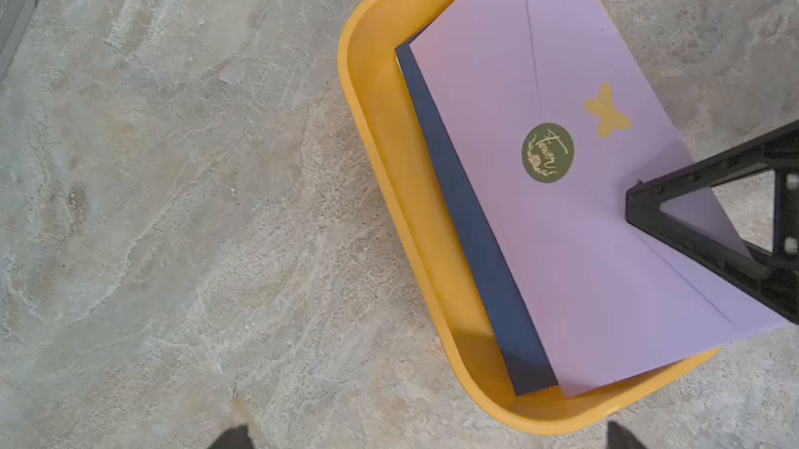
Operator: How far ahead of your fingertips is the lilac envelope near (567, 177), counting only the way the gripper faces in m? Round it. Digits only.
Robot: 0.17
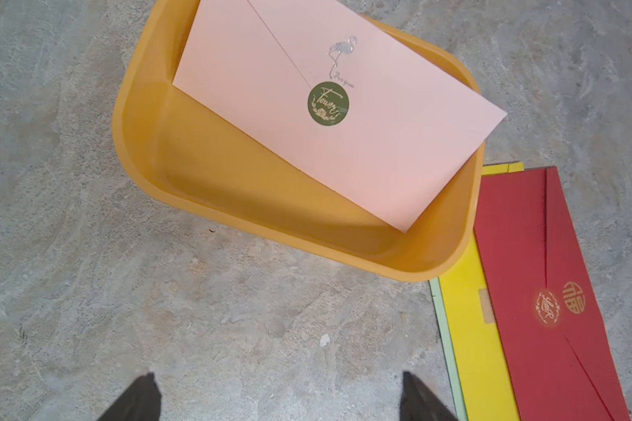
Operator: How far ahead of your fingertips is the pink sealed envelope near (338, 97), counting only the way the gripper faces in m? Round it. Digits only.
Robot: 0.19
